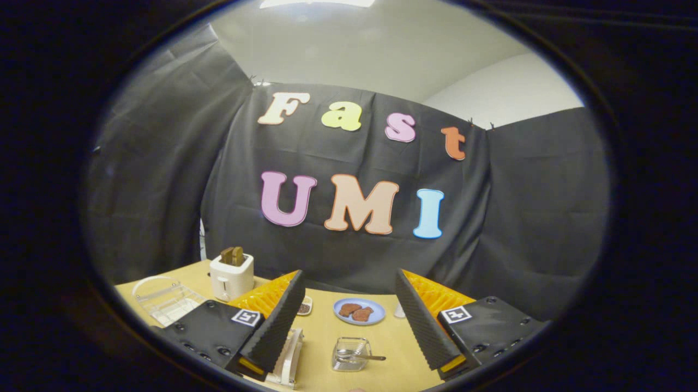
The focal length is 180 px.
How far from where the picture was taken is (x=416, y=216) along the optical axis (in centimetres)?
93.1

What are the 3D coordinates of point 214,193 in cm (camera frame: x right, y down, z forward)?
(-82.6, -6.6, 85.2)

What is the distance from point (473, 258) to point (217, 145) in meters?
1.848

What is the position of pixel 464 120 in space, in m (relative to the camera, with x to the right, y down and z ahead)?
(0.924, -0.773, 1.090)

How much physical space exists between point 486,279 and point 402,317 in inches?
25.35

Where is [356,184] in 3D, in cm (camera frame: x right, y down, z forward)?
(2.7, -11.3, 93.0)

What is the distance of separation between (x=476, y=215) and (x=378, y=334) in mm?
968

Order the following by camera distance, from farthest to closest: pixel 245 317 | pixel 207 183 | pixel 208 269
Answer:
1. pixel 207 183
2. pixel 208 269
3. pixel 245 317

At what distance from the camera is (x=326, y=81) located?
2.194 m

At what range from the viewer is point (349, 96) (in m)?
1.025

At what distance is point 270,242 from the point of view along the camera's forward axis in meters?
0.856

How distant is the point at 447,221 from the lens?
936 mm

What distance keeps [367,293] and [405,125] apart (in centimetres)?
118.3

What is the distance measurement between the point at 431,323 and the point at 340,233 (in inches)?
33.03

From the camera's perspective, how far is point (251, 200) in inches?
34.23

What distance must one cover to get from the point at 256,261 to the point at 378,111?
1.281 metres

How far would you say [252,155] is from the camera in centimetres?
89.7

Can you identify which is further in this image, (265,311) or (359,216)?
(359,216)

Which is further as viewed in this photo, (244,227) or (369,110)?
(369,110)

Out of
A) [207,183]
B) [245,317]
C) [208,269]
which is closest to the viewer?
[245,317]

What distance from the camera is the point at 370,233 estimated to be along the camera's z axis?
0.902 meters

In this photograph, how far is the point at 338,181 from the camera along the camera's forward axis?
0.924 m
